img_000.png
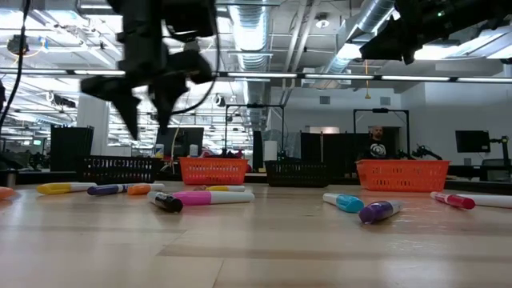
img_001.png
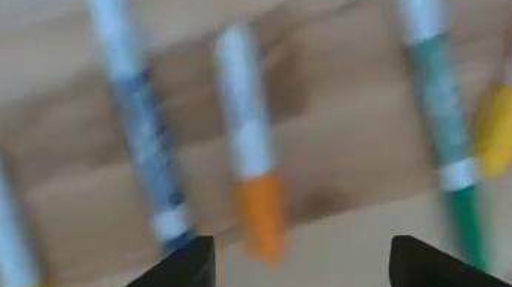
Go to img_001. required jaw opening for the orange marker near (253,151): 0.6 inches.
